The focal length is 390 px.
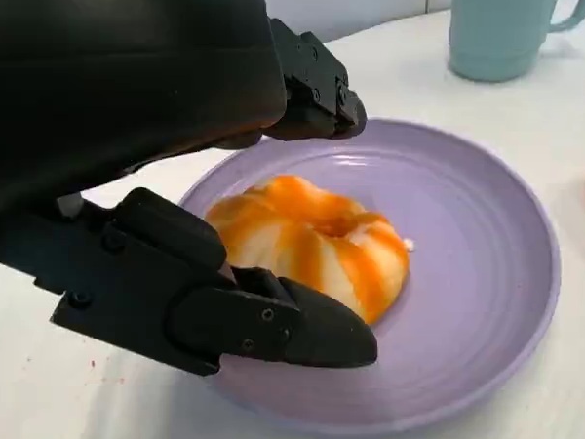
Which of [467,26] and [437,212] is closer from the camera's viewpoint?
[437,212]

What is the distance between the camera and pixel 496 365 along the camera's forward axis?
0.140 meters

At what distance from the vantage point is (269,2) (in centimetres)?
39.0

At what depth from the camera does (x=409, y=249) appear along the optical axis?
204 mm

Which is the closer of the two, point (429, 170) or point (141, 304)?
point (141, 304)

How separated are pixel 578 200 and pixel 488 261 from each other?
81 millimetres

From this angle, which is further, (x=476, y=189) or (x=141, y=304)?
(x=476, y=189)

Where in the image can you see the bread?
(311,243)

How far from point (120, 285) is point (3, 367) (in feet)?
0.636

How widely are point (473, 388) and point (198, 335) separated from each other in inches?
3.97

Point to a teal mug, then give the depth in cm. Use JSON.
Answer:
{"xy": [506, 29], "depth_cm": 27.2}

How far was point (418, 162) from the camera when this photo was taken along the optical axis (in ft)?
0.763

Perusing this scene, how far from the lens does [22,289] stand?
0.254 meters

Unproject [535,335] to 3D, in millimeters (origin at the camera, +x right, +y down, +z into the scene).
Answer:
(88, 42, 139)

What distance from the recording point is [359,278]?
0.166 metres

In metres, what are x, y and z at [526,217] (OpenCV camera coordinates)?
(0.109, -0.001, 0.177)

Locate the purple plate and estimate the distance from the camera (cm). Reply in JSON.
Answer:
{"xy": [482, 224], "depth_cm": 19.6}

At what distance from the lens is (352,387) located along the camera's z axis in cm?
15.9

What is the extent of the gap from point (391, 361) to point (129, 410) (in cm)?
12.7

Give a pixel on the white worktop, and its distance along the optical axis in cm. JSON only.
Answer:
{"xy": [34, 390], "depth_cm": 20.1}

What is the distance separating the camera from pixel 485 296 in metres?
0.173
